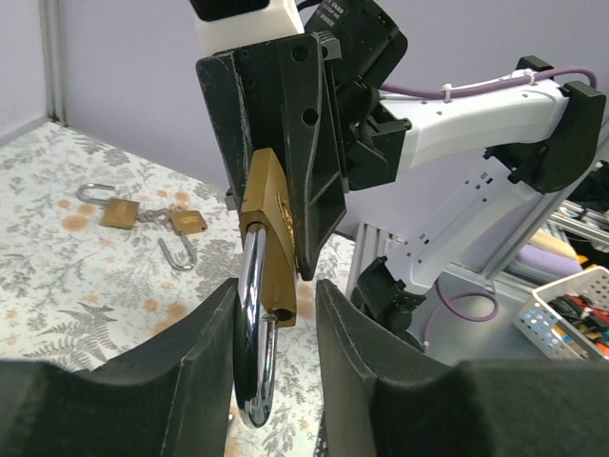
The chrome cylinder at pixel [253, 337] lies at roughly 128 mm from the camera.
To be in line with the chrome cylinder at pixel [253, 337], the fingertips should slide 7 mm to the left.
